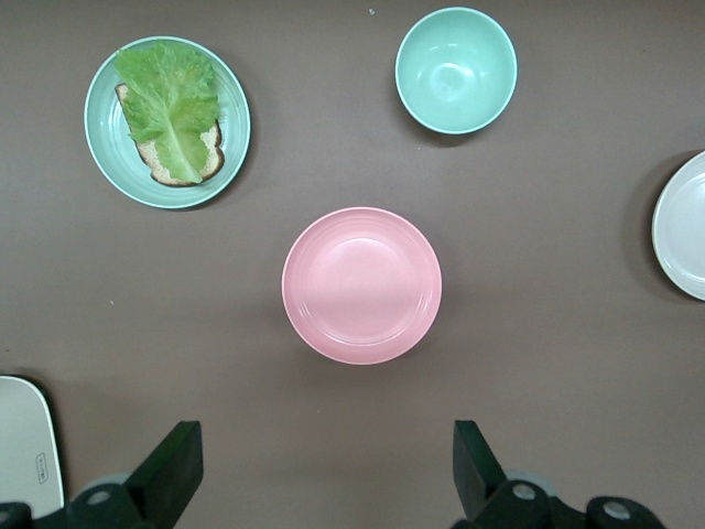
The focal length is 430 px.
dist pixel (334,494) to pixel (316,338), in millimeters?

230 mm

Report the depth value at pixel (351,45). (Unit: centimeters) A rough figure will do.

52 cm

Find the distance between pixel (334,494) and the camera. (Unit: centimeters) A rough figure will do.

59 cm

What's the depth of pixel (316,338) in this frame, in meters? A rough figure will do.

0.54 m

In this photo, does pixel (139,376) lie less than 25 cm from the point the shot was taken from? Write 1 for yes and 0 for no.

0

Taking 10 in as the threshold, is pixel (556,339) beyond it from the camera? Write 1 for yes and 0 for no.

1

